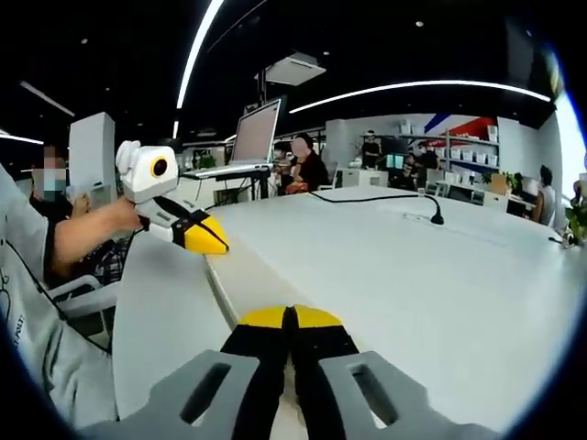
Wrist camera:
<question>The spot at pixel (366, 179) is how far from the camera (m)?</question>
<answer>about 3.333 m</answer>
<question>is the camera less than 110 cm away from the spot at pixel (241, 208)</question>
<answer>yes</answer>
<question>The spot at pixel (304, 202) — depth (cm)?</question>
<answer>about 63.4 cm</answer>
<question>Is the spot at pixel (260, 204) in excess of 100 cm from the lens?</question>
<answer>no</answer>
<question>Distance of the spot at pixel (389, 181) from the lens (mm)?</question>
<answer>about 3831 mm</answer>
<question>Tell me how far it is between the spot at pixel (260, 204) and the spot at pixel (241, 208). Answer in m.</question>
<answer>about 0.066 m</answer>
